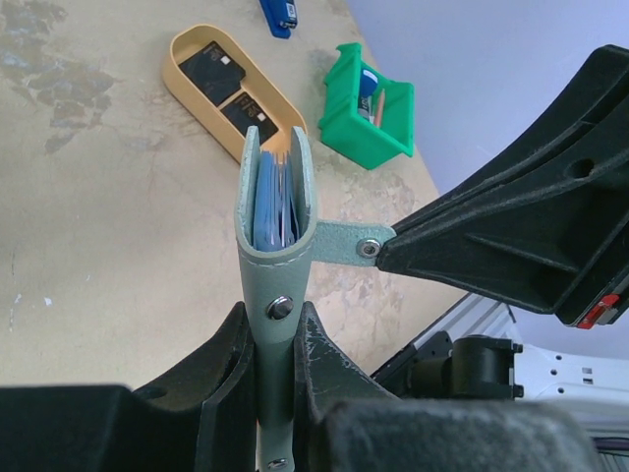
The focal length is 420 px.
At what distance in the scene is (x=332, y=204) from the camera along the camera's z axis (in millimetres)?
593

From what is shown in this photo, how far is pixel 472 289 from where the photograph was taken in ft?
0.60

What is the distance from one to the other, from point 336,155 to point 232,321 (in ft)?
1.75

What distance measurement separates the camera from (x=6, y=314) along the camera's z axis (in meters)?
0.33

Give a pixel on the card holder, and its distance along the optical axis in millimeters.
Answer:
(273, 258), 89 millimeters

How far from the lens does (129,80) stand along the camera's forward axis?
45.9 cm

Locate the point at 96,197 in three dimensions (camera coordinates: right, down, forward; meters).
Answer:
(-0.211, -0.038, 0.401)

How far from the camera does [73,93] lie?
0.42m

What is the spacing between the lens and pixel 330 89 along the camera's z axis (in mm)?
640

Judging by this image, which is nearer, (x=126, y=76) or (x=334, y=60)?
(x=126, y=76)

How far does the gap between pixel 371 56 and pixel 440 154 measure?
21.9 centimetres

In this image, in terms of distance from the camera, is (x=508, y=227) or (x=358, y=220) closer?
(x=508, y=227)

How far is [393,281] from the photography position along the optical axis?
0.62 m

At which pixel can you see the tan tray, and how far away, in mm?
[171,71], 457 mm

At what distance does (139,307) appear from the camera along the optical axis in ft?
1.29

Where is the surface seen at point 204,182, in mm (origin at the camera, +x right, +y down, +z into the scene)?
(-125, -61, 478)

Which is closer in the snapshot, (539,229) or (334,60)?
(539,229)

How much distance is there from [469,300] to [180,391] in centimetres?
71.0

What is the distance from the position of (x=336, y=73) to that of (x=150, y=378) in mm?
490
